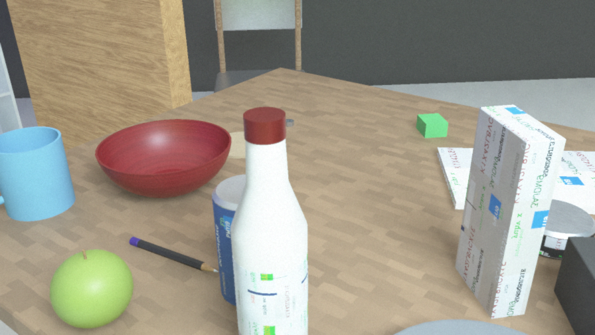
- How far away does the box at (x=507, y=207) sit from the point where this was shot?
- 18.4 inches
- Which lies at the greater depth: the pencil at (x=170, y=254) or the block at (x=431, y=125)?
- The block
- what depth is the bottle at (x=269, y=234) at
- 15.2 inches
